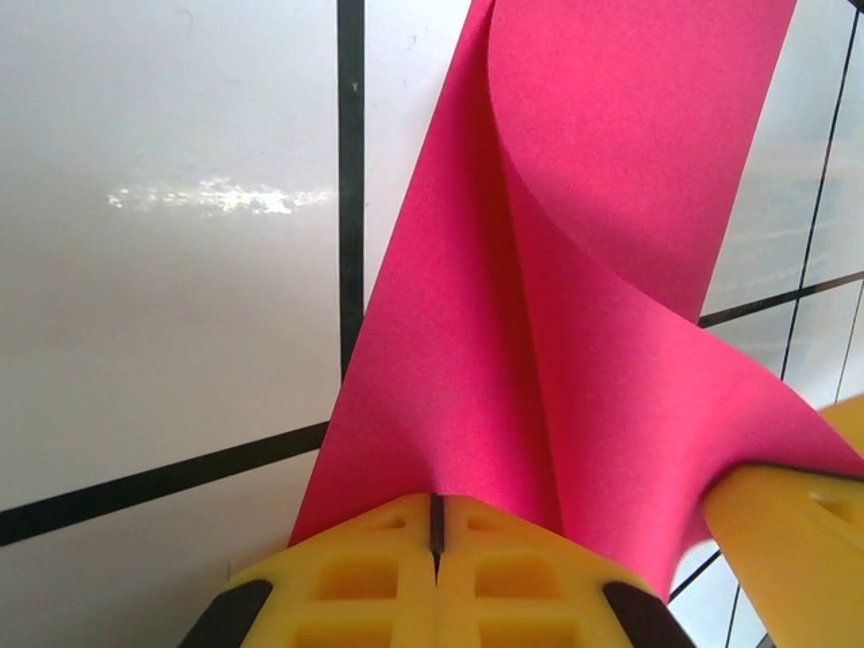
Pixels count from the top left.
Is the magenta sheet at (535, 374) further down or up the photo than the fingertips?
up
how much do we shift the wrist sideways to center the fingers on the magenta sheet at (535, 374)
right by 0.7in
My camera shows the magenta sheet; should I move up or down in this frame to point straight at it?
up
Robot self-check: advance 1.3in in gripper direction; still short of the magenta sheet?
nope
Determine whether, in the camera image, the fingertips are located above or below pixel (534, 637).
above
